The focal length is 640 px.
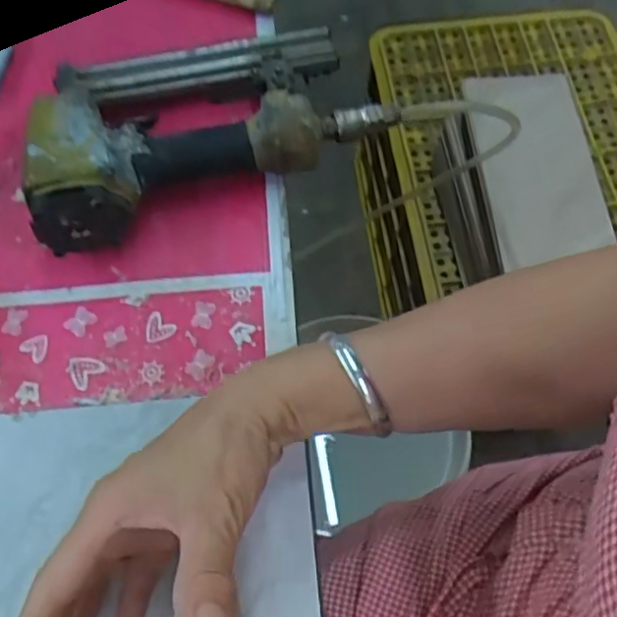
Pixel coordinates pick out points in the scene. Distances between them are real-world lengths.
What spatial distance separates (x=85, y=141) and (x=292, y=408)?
0.729ft

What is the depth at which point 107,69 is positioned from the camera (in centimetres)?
48.3

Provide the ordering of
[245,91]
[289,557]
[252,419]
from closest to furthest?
[252,419], [289,557], [245,91]

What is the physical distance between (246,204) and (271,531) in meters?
0.214

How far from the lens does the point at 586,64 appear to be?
104.2 cm

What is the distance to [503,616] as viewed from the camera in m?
0.356

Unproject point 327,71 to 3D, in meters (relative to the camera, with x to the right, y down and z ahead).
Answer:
(0.015, -0.188, 0.509)

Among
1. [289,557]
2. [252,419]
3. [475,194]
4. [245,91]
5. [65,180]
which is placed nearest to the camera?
[252,419]

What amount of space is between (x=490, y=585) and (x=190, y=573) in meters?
0.210

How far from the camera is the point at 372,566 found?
16.55 inches

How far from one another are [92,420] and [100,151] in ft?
0.544

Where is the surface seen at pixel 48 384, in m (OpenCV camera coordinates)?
(-0.164, 0.048, 0.405)

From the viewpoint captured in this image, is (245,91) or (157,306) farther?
(245,91)

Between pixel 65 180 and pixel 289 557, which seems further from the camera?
pixel 65 180

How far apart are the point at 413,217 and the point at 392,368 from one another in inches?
26.76

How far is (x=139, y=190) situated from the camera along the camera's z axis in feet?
1.373

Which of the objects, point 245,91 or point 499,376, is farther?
point 245,91

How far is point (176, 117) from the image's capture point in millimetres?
475

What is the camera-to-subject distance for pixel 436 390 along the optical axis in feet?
1.030

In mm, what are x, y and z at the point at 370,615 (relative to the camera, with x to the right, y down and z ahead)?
(39, 193, 403)

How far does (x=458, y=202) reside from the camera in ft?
2.587

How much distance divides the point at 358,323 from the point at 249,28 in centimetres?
34.8

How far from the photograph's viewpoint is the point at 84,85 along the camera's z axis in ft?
1.520
